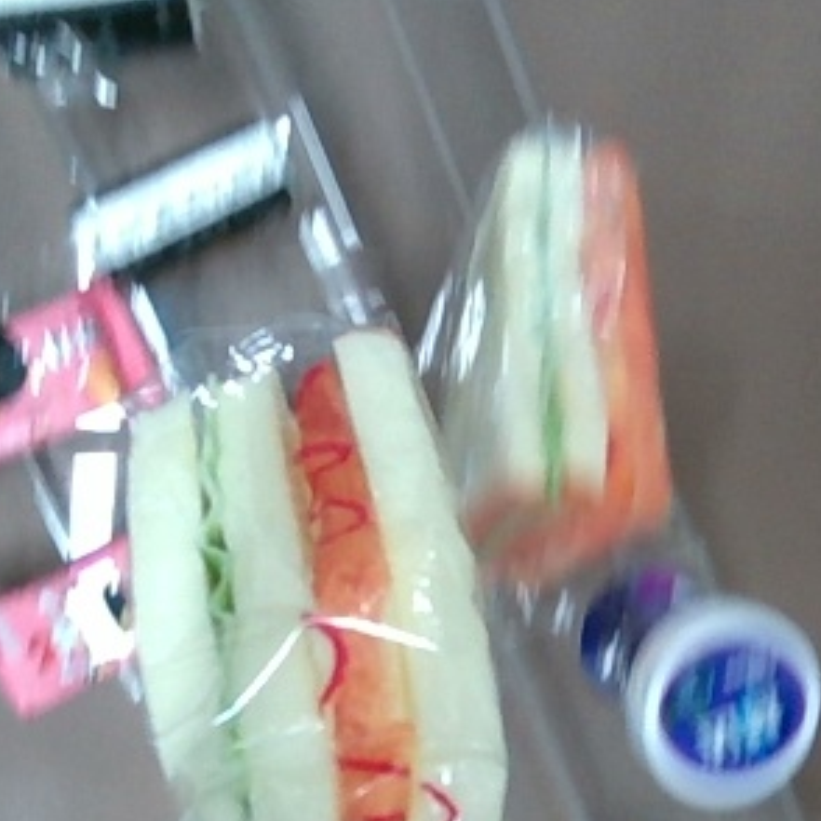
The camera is 517 millimeters above the table.
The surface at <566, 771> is 19 millimeters above the table.
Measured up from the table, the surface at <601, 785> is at 22 millimeters.
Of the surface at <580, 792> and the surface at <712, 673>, the surface at <580, 792> is lower.
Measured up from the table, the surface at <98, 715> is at 0 millimeters.
